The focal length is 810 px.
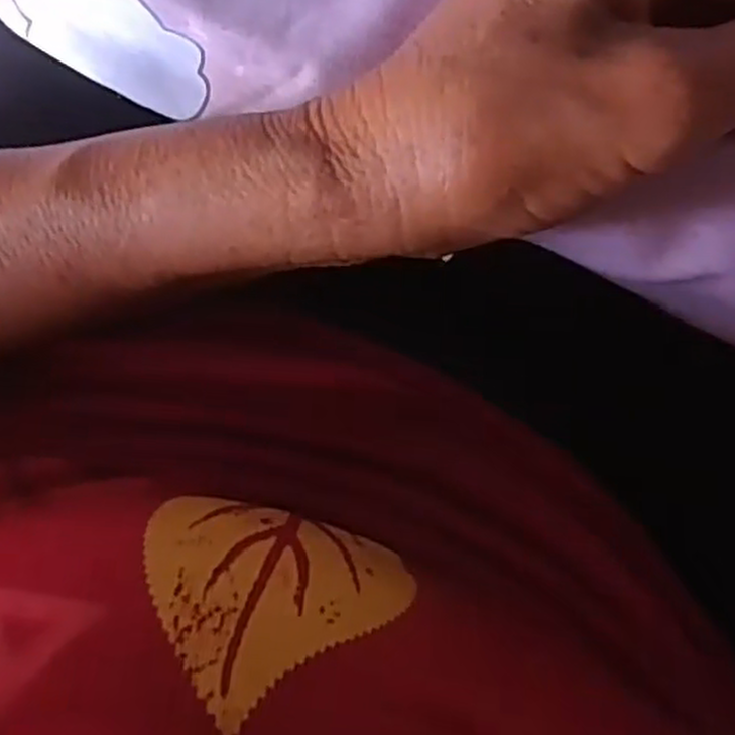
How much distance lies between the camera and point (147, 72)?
0.756ft

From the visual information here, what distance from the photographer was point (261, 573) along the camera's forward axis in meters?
0.142

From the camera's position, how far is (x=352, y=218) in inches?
6.35

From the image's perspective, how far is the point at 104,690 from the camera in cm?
12.1

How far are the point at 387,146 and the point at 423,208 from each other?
0.047ft

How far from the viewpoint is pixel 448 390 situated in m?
0.236

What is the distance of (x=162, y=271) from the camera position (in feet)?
0.589

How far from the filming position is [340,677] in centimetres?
13.5

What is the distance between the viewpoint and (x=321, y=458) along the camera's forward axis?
0.666ft

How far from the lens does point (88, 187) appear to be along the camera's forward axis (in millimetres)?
171

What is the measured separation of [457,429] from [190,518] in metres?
0.091

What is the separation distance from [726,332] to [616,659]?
0.117 m

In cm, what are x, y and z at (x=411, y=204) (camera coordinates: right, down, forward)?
(0.8, -3.4, 15.9)

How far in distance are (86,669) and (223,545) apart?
0.101ft

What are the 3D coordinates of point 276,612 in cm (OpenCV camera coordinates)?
(-1.5, 3.8, 13.7)

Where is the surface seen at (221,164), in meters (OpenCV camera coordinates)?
(-0.031, -0.043, 0.164)
